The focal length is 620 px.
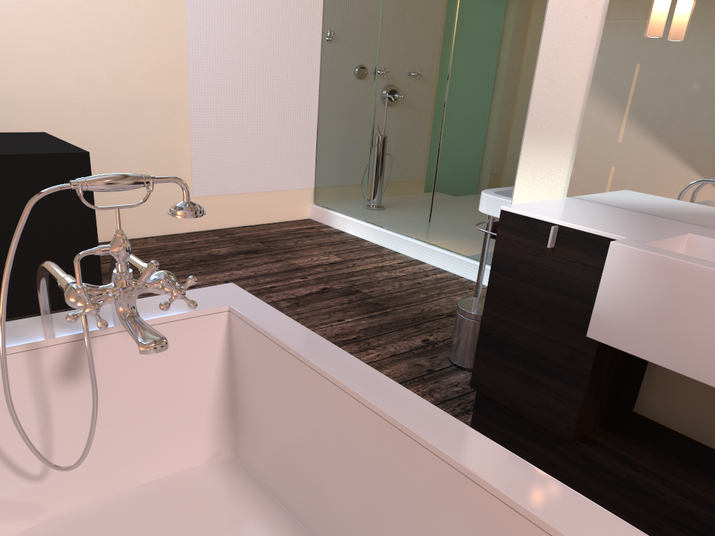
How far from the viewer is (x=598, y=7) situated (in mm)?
1944

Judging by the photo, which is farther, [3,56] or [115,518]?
[3,56]

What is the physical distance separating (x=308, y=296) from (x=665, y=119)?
2087 millimetres

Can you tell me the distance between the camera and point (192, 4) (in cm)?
405

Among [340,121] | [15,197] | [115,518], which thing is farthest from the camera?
[340,121]

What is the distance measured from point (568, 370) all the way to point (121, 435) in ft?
4.06

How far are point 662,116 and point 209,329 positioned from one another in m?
1.44

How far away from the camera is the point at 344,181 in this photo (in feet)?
15.7

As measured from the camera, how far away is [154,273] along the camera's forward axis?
121cm

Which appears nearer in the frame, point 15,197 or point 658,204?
point 658,204

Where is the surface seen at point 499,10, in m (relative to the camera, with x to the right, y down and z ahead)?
(0.79, -1.58, 3.45)

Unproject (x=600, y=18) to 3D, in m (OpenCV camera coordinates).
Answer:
(0.76, -0.86, 1.94)

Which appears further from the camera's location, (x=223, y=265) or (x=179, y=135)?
(x=179, y=135)

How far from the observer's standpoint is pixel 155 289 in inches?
47.3

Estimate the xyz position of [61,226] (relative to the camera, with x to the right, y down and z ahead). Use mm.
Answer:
(-1401, -313, 2925)

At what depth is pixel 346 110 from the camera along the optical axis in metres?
4.62

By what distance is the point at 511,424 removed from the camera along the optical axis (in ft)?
6.83

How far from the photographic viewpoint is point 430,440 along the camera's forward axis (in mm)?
1023

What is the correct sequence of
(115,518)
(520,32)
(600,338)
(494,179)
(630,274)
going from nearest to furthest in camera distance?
1. (115,518)
2. (630,274)
3. (600,338)
4. (520,32)
5. (494,179)

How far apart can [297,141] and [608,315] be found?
12.1 feet

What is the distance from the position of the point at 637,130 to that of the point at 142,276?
1.53 meters

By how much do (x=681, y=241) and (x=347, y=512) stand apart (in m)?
1.15

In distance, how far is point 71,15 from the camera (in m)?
3.64
